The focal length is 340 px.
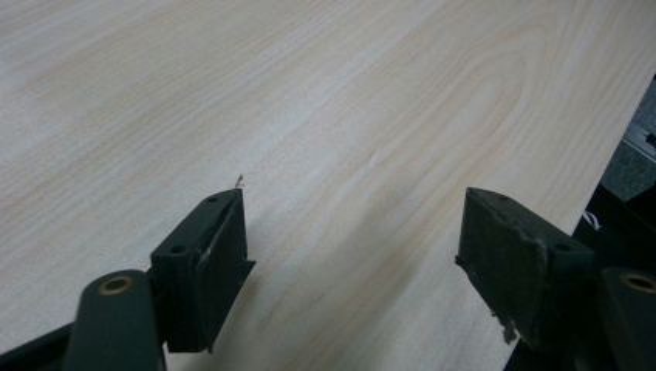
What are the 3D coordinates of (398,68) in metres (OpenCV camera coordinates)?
(0.032, -0.053, 0.152)

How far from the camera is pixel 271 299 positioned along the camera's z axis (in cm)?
10.6

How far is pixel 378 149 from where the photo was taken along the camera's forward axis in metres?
0.134

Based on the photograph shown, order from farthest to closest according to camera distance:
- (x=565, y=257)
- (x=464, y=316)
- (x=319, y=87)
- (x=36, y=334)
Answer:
(x=319, y=87)
(x=464, y=316)
(x=36, y=334)
(x=565, y=257)

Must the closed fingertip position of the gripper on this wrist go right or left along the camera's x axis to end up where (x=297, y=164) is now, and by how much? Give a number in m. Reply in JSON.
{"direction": "left", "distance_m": 0.021}

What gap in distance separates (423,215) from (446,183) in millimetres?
18

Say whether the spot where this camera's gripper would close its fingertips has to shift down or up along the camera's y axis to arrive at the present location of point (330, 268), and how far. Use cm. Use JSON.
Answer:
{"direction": "down", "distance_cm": 2.0}

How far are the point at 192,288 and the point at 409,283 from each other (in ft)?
0.252

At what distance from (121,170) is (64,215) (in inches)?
0.83

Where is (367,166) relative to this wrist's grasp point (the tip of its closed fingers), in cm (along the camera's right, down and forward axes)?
(0.6, -1.5, 1.7)

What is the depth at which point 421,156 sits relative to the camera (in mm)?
136

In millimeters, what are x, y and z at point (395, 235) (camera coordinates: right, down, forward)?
(24, 18, 121)

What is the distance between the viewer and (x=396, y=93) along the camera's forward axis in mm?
147

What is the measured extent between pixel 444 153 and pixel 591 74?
0.107 meters

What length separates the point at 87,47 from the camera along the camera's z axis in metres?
0.129

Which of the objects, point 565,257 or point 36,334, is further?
point 36,334

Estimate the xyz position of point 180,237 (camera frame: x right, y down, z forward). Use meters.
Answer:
(-0.030, 0.010, 0.067)

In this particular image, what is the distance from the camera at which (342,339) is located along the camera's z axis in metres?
0.105

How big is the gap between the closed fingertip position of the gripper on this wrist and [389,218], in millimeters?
17

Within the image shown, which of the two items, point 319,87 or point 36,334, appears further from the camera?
point 319,87

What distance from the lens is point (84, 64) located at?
0.126 m

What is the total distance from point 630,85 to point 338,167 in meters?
0.170

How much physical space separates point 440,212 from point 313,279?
0.055 metres

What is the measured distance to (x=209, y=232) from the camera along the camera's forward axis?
0.231 ft

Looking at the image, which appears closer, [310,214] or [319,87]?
[310,214]

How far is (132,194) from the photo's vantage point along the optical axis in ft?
0.363

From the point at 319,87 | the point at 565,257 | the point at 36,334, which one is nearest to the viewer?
the point at 565,257
